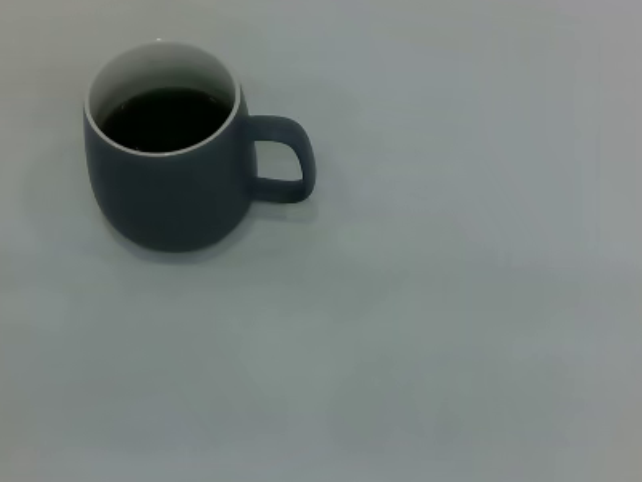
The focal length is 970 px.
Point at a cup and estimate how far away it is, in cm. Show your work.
Pixel: (180, 199)
Edge pixels: (142, 45), (231, 230)
Size in the image = √((231 − 142)² + (230 − 45)²) = 205 px
Physical size ≈ 11.4 cm
Depth = focal length × physical size / size in the image = 970 × 11.4 / 205 = 53.9 cm
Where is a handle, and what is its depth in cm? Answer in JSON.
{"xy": [264, 127], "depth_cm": 53.8}
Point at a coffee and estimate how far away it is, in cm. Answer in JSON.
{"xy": [162, 119], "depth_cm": 56.5}
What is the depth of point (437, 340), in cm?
54.9
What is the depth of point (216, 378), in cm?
53.3
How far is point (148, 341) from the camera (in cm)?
54.4
